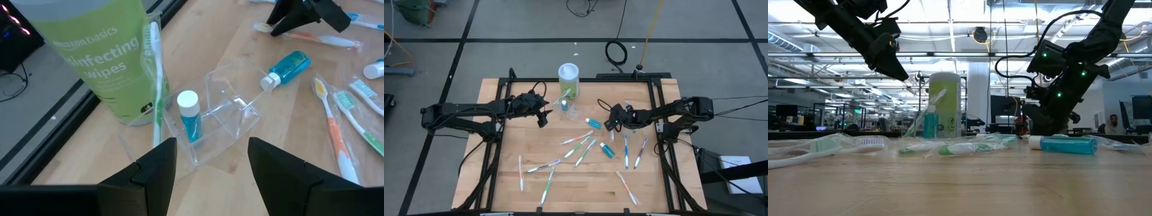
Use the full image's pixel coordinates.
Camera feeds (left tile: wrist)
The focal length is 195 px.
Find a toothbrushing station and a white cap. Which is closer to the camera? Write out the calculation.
Toothbrushing station: pixel (225, 117), depth: about 29.3 cm
White cap: pixel (188, 101), depth: about 19.9 cm
Depths: 19.9 < 29.3
Closer: white cap
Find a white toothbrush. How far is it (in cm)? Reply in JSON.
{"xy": [157, 78], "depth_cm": 19.8}
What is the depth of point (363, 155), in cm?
23.9
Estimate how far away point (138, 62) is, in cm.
21.6
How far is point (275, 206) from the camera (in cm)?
7.8
